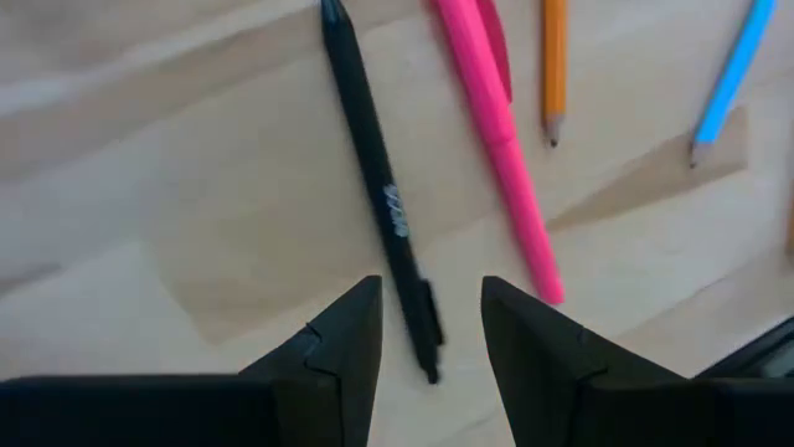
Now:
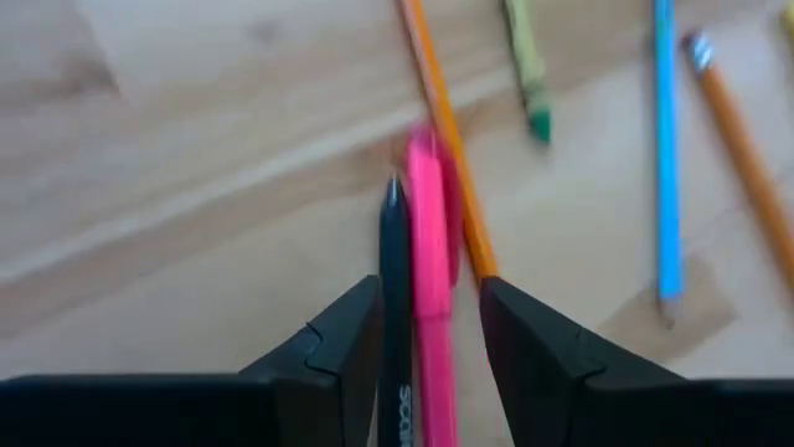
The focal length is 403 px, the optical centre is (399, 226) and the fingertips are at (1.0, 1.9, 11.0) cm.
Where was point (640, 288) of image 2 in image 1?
[679, 133]
